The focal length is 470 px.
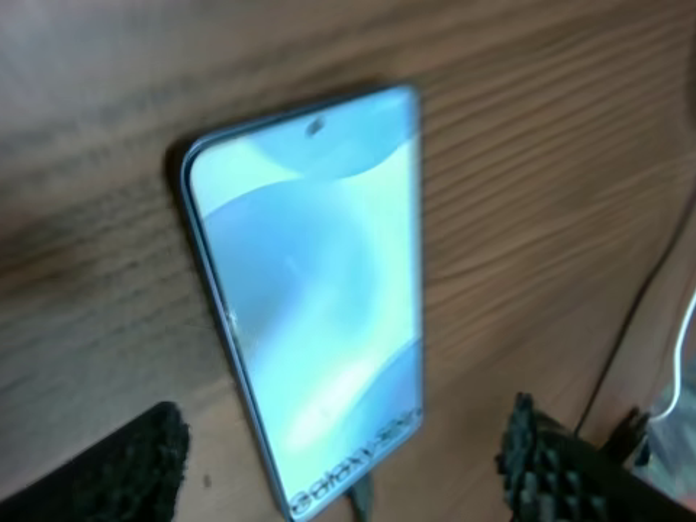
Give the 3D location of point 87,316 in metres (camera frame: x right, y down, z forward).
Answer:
(-0.063, 0.013, 0.113)

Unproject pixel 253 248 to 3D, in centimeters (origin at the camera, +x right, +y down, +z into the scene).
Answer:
(-2.5, -0.3, 12.7)

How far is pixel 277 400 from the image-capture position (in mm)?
155

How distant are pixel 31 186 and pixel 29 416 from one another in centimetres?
5.7

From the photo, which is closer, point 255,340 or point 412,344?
point 255,340

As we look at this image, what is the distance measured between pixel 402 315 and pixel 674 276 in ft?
1.408

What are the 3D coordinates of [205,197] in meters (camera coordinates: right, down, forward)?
(-0.034, -0.015, 0.113)

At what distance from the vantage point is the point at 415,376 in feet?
0.661

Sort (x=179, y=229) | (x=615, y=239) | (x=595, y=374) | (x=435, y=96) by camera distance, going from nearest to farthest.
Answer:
1. (x=179, y=229)
2. (x=435, y=96)
3. (x=615, y=239)
4. (x=595, y=374)

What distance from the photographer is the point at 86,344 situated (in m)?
0.115

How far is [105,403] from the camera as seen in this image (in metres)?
0.125

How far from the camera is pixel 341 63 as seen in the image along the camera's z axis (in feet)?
0.436

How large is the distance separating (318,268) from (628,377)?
19.40 inches

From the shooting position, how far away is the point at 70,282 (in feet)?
0.354

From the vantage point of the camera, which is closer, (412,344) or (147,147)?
(147,147)

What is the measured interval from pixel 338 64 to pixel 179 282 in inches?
2.94

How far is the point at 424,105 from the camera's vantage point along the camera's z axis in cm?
15.9

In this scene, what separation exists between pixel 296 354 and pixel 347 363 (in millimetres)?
25

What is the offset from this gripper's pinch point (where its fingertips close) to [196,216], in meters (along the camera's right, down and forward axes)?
(-0.036, -0.045, 0.018)

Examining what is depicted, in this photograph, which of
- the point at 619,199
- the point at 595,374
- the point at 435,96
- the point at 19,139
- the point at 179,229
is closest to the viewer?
the point at 19,139

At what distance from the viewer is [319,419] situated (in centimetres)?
17.3

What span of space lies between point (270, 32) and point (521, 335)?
0.229m

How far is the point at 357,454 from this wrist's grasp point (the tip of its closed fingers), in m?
0.112

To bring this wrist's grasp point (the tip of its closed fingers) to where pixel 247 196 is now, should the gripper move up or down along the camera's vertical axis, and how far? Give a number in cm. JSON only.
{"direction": "up", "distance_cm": 5.0}

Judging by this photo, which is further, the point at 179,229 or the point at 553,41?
the point at 553,41

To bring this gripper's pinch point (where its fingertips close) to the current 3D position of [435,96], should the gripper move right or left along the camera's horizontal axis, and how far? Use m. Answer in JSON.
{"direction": "right", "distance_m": 0.030}

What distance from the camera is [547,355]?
0.323m
